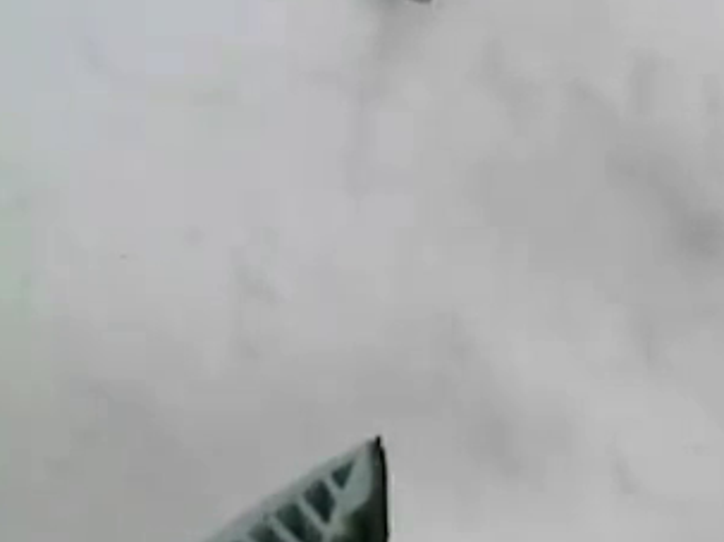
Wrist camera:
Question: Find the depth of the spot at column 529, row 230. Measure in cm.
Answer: Around 19.7cm.

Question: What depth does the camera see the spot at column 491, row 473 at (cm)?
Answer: Close to 19.2cm.

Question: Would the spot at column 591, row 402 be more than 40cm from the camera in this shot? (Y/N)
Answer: N.

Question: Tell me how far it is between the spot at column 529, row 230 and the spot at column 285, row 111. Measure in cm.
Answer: They're about 5.3cm apart.

